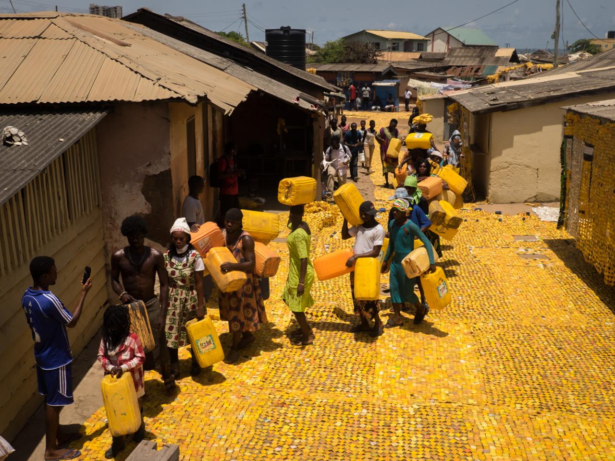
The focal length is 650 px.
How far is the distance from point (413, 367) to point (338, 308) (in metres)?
2.04

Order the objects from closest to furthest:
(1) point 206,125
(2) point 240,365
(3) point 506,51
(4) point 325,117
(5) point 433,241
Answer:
(2) point 240,365 < (5) point 433,241 < (1) point 206,125 < (4) point 325,117 < (3) point 506,51

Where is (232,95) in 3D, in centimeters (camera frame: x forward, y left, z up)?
(974, 113, 204)

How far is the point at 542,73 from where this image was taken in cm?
2640

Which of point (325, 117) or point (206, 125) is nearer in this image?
point (206, 125)

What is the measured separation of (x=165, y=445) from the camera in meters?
5.08

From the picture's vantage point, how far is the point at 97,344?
25.2 ft

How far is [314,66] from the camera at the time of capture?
4885cm

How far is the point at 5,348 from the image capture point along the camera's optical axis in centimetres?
552

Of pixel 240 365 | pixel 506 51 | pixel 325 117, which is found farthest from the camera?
pixel 506 51

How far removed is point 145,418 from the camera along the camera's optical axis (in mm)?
5935

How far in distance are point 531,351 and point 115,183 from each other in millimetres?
5325

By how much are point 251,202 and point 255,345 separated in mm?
7074

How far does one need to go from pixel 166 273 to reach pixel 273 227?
1.94 meters

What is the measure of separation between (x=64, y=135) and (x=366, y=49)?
53868 millimetres

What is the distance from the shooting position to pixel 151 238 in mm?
7933

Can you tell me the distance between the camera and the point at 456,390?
21.5 ft

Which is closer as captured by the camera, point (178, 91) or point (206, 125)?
point (178, 91)

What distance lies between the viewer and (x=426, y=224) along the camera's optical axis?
8.79 meters

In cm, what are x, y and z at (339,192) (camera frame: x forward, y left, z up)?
(818, -41, 48)

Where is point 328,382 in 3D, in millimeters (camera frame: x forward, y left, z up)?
(6785, -219, -1592)

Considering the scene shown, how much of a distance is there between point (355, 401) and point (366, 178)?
44.3 ft

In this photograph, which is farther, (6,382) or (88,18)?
(88,18)
